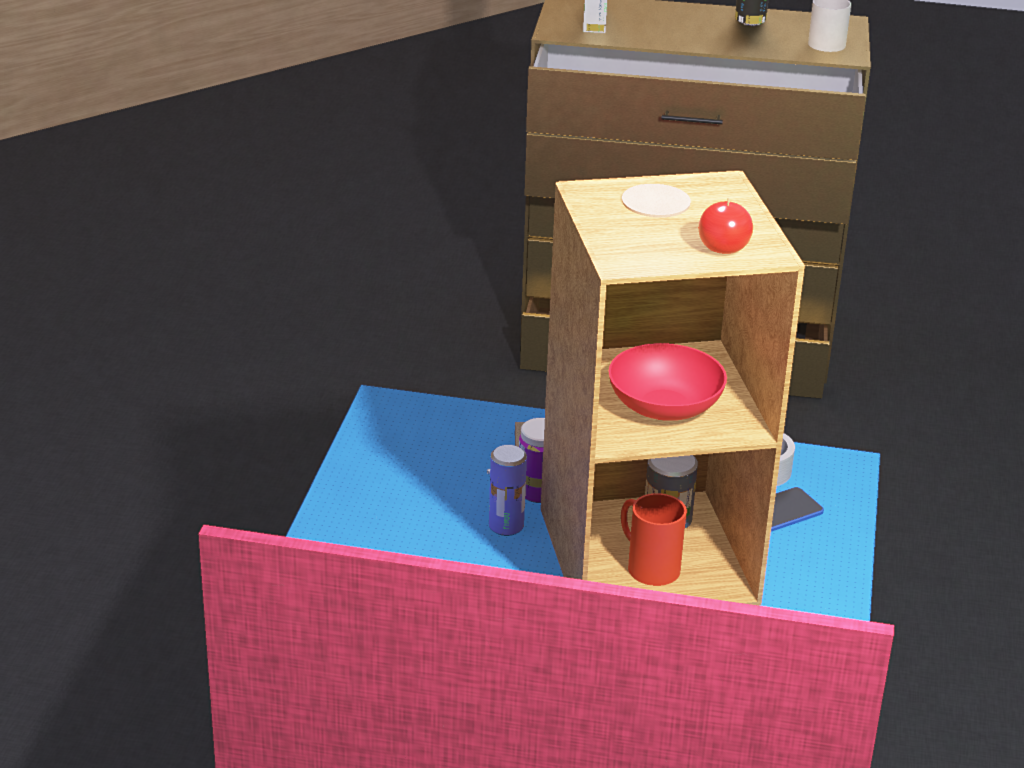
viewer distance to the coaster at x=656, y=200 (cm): 258
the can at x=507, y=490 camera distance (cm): 281
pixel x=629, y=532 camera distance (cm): 281
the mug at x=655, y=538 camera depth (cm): 271
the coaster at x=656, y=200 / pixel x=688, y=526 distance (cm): 55
